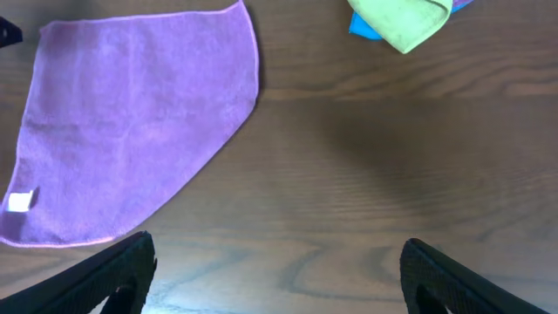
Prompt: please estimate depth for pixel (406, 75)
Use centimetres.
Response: ~36.7 centimetres.

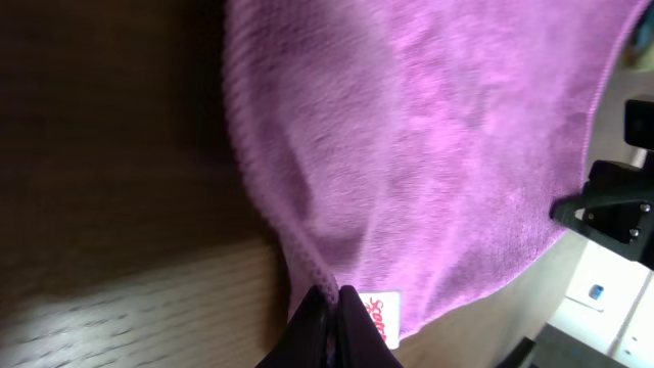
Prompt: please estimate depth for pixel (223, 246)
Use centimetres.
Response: ~9.7 centimetres.

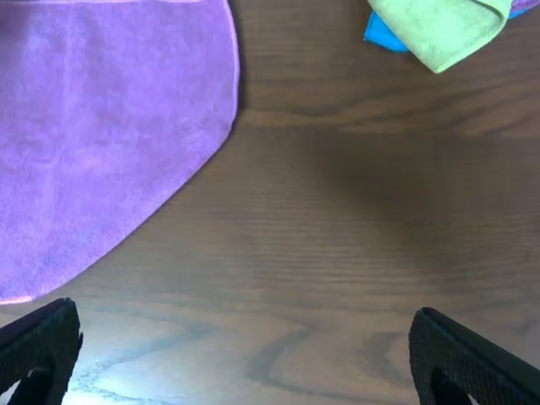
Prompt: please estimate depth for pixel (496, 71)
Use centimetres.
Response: ~37.5 centimetres.

